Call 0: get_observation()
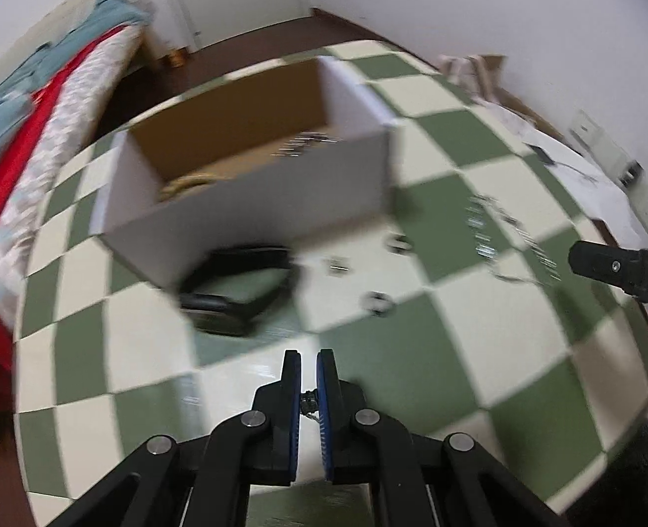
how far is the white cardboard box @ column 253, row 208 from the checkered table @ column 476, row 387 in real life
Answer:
16 centimeters
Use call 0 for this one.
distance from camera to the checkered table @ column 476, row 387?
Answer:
14 centimeters
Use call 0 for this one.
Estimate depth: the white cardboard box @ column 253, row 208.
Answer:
17 centimeters
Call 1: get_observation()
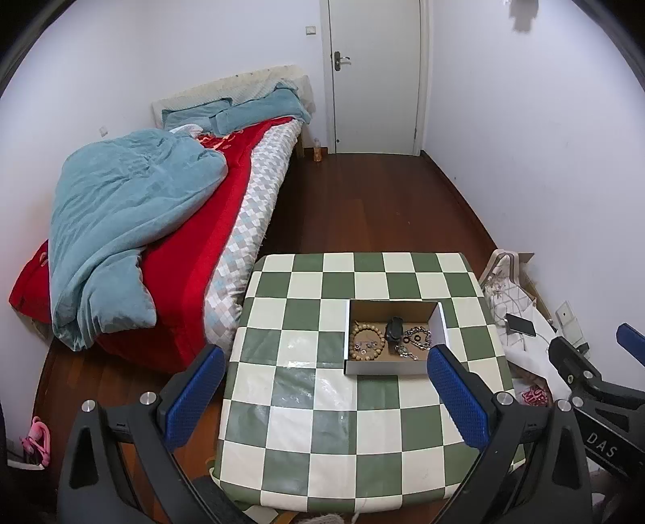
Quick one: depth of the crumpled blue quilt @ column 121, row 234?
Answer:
49 centimeters
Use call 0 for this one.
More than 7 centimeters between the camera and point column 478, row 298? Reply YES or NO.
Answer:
YES
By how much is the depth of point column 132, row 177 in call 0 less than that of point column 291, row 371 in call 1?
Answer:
24 centimeters
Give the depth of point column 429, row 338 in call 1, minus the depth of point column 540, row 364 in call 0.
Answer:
31 centimeters
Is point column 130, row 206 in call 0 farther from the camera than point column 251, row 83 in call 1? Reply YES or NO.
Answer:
NO
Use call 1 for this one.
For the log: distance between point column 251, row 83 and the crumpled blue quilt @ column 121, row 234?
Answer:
190 centimeters
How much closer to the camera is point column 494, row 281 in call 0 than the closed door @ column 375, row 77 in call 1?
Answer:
145 centimeters
